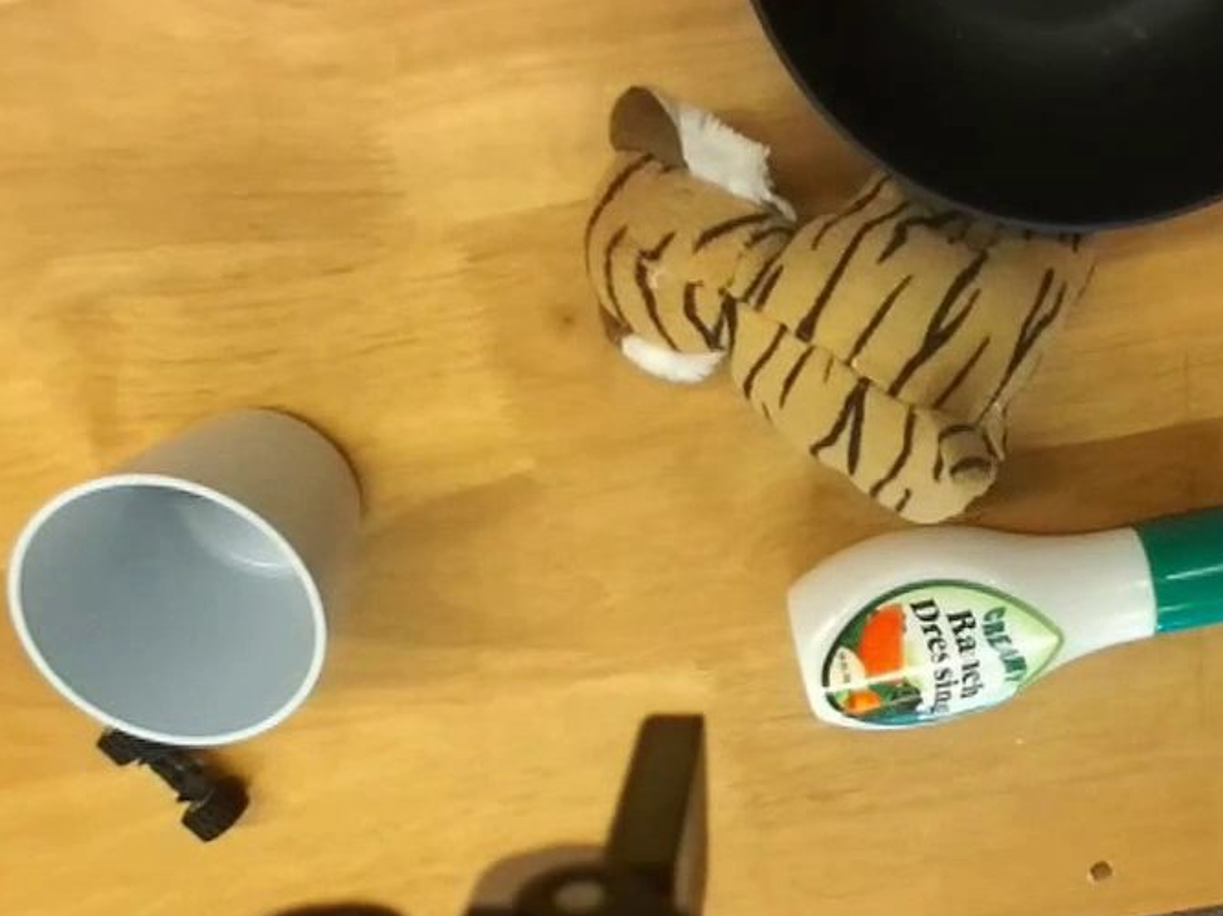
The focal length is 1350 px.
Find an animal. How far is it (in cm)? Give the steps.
Pixel: (897, 318)
Opposite edges: (584, 239), (1021, 388)
Apparent size = sqrt((1021 - 584)^2 + (388 - 239)^2) = 462 px
Physical size ≈ 11.8 cm
Depth = focal length * physical size / apparent size = 1350 * 11.8 / 462 = 34.5 cm
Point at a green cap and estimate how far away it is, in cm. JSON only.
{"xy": [1211, 568], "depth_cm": 40.2}
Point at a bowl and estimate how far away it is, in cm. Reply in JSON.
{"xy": [1102, 81], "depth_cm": 36.2}
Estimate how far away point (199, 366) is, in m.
0.407
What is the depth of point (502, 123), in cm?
37.7
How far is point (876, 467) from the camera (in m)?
0.343
